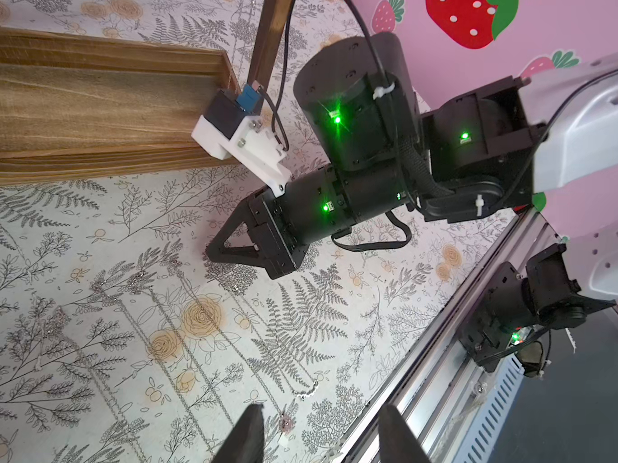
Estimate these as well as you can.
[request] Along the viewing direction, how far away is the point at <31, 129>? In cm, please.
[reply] It's roughly 34.0 cm from the lens.
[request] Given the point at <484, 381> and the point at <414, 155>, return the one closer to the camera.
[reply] The point at <414, 155>, by the look of it.
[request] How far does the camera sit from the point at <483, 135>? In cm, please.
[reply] Maybe 20.4 cm.
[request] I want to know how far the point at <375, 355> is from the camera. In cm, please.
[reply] Around 36.1 cm.
